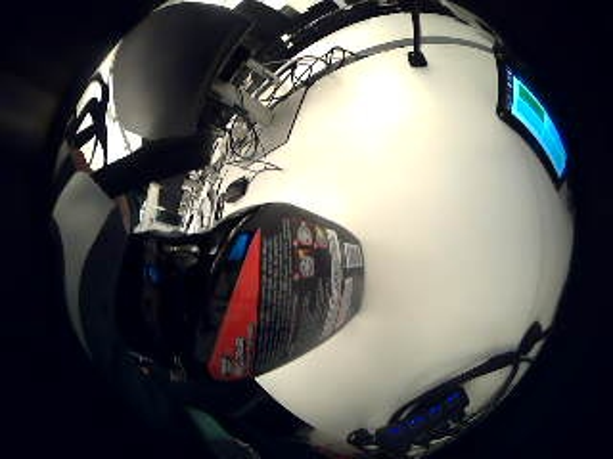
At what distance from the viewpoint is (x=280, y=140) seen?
0.925 feet

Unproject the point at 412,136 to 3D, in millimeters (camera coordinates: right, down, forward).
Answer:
(111, -93, 122)

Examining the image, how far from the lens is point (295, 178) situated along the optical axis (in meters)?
0.23

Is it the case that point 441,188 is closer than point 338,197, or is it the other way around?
point 441,188

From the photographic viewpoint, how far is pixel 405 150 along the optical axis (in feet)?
0.41

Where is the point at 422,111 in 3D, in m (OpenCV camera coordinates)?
(0.133, -0.131, 0.115)

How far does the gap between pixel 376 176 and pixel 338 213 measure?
0.06m

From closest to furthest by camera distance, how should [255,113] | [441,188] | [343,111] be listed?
[441,188], [343,111], [255,113]

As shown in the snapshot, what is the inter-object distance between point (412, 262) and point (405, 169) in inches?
3.58

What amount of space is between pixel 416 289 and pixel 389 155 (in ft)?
0.45

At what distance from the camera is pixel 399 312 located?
0.335 ft

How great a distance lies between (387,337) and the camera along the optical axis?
0.329 feet

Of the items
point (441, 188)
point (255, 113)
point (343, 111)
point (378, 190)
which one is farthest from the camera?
point (255, 113)

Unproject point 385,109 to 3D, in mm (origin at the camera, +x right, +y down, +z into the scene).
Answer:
(101, -150, 148)

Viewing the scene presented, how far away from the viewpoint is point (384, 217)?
13.1cm

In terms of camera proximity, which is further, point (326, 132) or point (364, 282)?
point (326, 132)

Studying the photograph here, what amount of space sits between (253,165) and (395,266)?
36.9cm

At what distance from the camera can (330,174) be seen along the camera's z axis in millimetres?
184

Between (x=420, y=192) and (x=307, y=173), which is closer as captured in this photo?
(x=420, y=192)

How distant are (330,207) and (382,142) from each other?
101 millimetres

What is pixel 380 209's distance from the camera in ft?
0.44

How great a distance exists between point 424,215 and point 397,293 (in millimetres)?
74

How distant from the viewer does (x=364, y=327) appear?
117 millimetres
